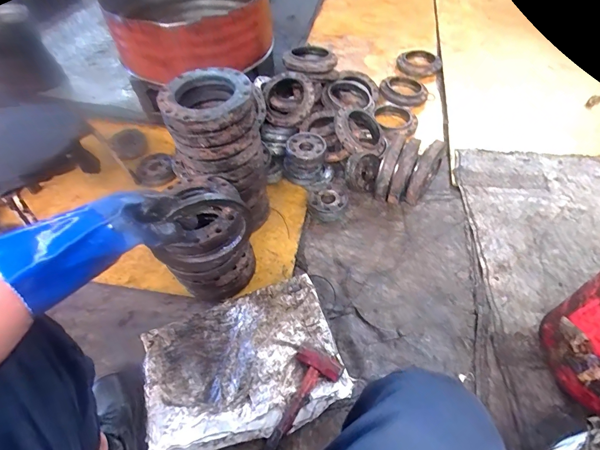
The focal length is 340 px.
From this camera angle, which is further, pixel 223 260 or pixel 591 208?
pixel 591 208

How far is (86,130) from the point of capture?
1.02 meters

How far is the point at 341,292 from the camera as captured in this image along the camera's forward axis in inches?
34.33

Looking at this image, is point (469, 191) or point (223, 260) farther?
point (469, 191)

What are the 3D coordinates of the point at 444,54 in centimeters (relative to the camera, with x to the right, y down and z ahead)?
(63.9, -75.7, 151.3)

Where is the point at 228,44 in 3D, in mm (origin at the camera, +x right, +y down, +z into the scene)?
(-200, -503, 952)

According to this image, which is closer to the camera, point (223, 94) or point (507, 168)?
point (223, 94)

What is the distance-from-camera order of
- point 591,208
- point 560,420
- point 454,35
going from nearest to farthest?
point 560,420
point 591,208
point 454,35

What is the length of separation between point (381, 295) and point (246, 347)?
35.1 cm

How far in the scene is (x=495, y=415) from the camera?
70.6 centimetres

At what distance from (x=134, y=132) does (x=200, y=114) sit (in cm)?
65.9

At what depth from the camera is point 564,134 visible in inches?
50.74

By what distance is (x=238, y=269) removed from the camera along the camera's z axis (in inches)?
32.12

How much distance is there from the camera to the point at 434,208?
1.04m

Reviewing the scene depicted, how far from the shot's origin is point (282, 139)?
1.10 meters

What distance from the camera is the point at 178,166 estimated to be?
1.10 meters

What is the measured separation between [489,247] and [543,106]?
81.1 centimetres

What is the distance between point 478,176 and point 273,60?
92.2cm

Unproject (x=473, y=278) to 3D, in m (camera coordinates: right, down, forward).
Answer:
(0.451, 0.139, 0.890)

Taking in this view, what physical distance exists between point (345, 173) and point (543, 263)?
0.59 meters

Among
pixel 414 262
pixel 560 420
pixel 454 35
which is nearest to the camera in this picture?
pixel 560 420

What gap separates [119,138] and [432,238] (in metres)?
1.08

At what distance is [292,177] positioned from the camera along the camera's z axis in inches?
40.11
